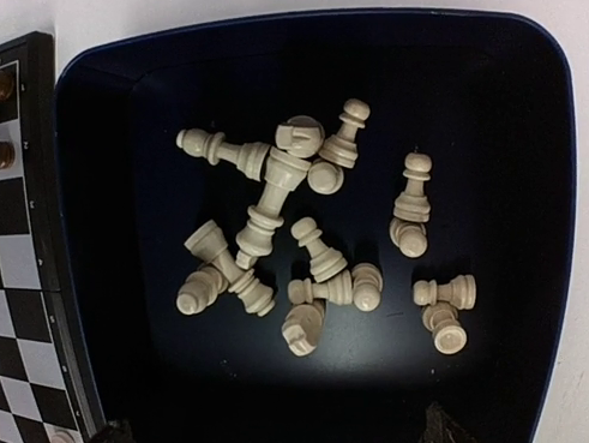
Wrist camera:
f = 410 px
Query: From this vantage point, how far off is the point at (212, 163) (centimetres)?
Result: Estimated at 17.6 centimetres.
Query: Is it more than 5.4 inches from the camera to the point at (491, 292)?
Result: yes
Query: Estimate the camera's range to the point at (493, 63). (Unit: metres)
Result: Depth: 0.160 metres.
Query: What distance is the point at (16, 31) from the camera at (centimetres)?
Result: I'd say 19.0 centimetres.
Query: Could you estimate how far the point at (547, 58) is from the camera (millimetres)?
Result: The camera is 112 millimetres from the point at (547, 58).
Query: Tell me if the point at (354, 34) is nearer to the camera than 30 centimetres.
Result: yes
